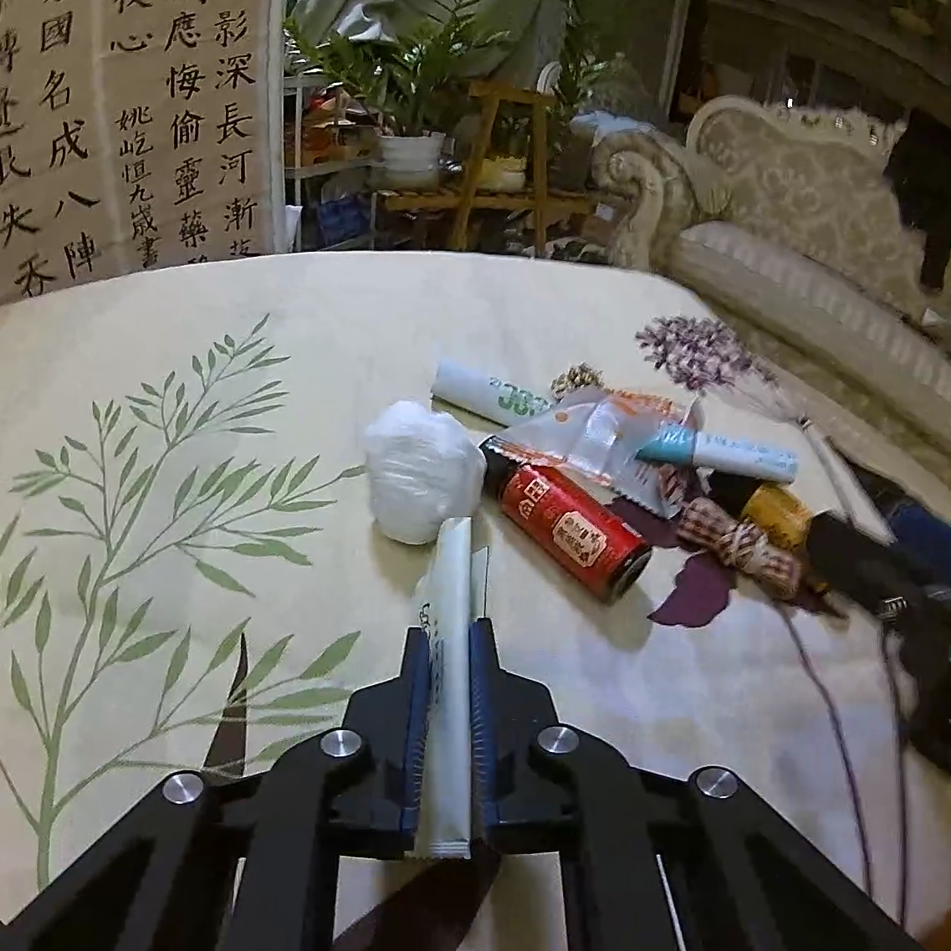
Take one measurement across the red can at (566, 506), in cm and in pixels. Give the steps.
Actual size ≈ 2.3 cm
Edges: (537, 541), (582, 488)
Size in the image = √((582 - 537)² + (541 - 488)²) = 70 px
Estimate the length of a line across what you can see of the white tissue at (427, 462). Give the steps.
Actual size ≈ 3.8 cm
Edges: (369, 503), (467, 435)
Size in the image = √((467 - 369)² + (503 - 435)²) = 119 px
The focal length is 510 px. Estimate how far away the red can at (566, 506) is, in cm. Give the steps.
Distance = focal length · actual size / size in the image = 510 · 2.3 / 70 = 16.8 cm
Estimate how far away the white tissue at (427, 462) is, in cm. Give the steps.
Distance = focal length · actual size / size in the image = 510 · 3.8 / 119 = 16.3 cm
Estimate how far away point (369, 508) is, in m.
0.18
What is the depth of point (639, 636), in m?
0.16
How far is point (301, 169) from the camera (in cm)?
100.1
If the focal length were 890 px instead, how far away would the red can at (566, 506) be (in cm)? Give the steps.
Distance = focal length · actual size / size in the image = 890 · 2.3 / 70 = 29.2 cm
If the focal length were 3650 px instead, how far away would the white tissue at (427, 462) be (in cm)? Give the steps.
Distance = focal length · actual size / size in the image = 3650 · 3.8 / 119 = 116.6 cm
